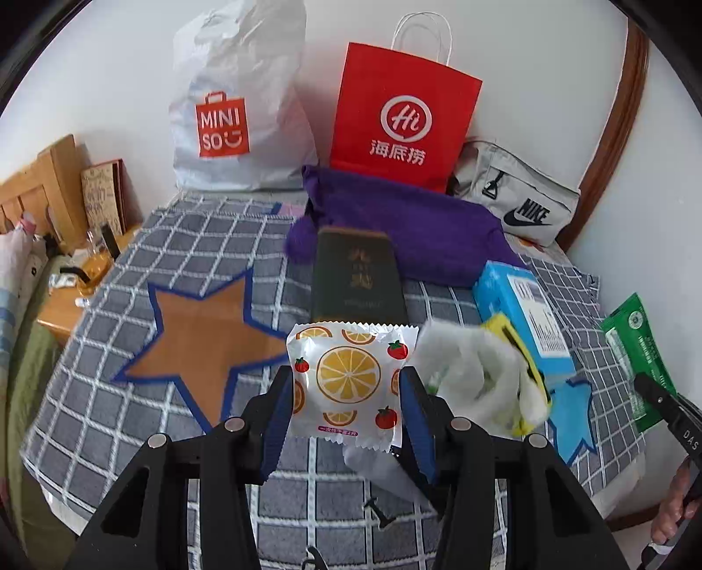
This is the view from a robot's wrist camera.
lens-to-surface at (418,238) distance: 39.1 cm
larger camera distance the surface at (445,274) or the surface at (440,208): The surface at (440,208)
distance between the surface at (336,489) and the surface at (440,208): 46.8 cm
